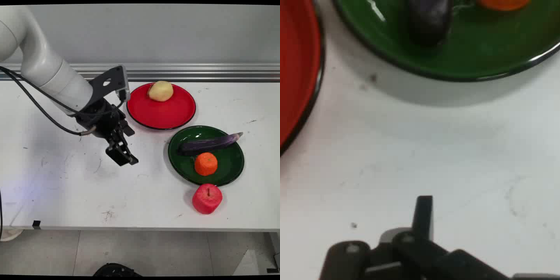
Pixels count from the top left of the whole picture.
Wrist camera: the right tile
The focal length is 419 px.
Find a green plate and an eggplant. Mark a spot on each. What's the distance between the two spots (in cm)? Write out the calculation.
Green plate: at (509, 50), depth ≈ 34.0 cm
Eggplant: at (429, 2), depth ≈ 30.9 cm
Gap in the image plane ≈ 6.9 cm
Depth gap = 34.0 - 30.9 = 3.1 cm
Straight-line distance = sqrt(gap in the image plane^2 + depth gap^2) = sqrt(6.9^2 + 3.1^2) = 7.6 cm
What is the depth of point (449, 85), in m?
0.34
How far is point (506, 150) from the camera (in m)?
0.33
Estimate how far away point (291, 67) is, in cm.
33.3
